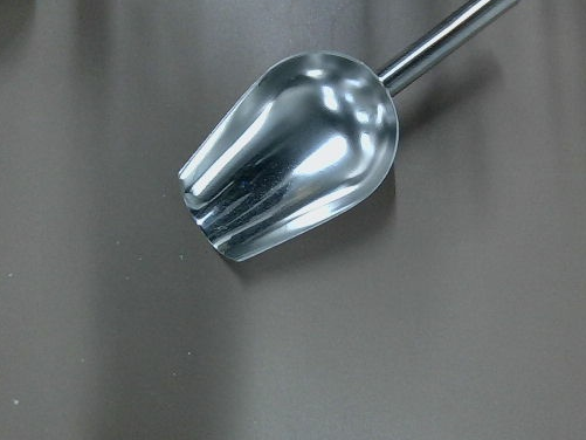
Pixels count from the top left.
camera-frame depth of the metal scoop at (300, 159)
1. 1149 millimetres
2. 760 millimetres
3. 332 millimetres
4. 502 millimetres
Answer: 3
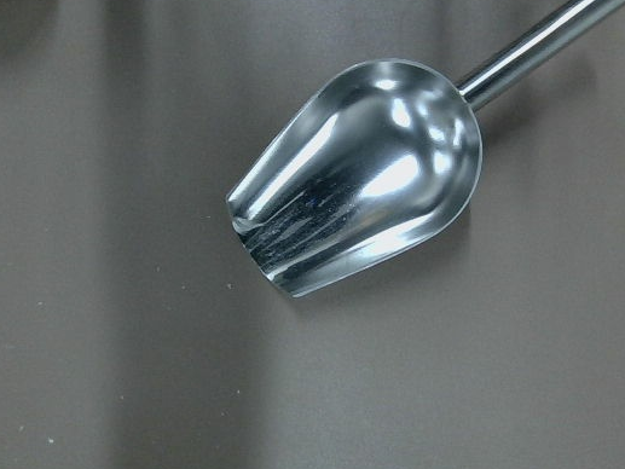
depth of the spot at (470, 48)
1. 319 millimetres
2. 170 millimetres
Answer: 1
